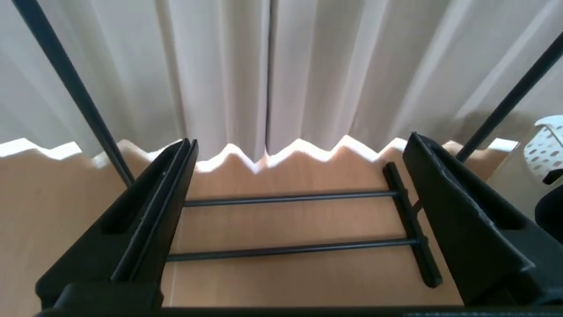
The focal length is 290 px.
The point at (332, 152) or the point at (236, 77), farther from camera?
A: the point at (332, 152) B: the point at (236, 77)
A
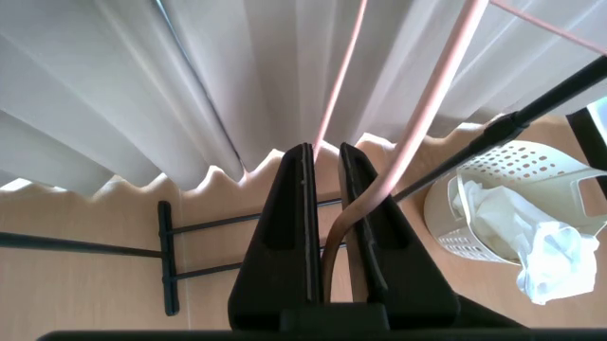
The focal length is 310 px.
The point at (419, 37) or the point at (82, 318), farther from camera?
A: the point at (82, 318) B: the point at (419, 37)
A
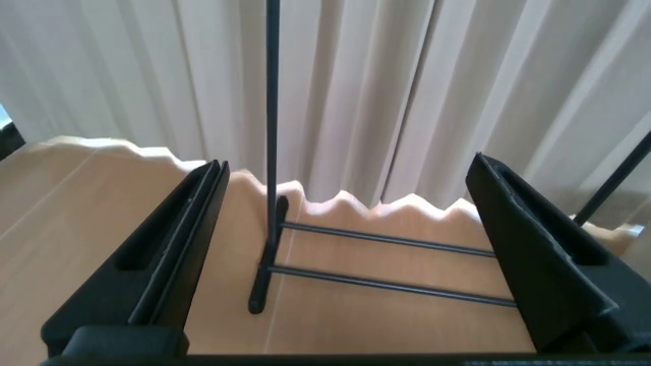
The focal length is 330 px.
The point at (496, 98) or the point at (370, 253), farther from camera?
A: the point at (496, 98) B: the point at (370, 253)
B
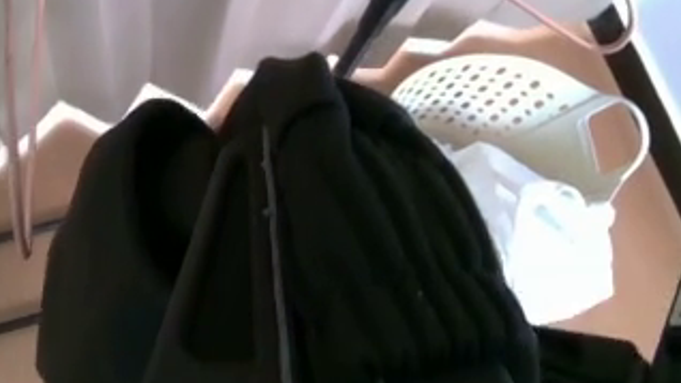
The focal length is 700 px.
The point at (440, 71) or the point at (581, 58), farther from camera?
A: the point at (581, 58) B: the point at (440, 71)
A
